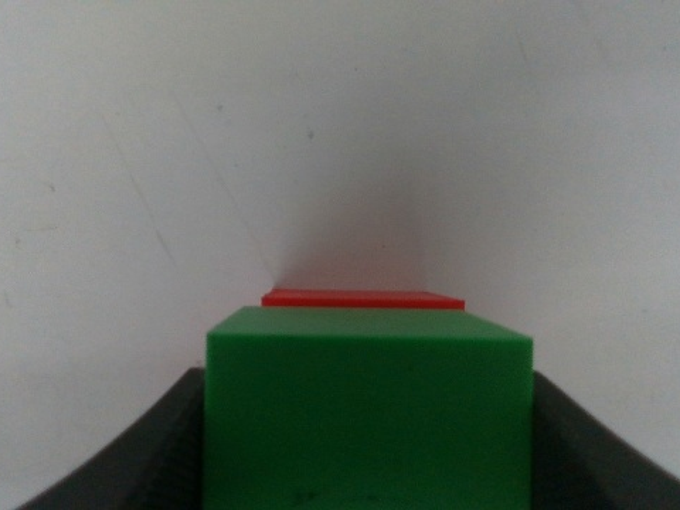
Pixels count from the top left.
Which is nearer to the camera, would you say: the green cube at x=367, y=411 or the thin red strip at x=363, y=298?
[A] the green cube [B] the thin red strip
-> A
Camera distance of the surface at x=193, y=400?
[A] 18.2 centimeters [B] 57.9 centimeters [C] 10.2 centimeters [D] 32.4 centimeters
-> C
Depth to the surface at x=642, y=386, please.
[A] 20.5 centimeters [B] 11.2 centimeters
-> A
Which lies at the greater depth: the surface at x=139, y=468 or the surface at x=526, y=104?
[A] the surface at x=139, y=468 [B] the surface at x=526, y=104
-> B
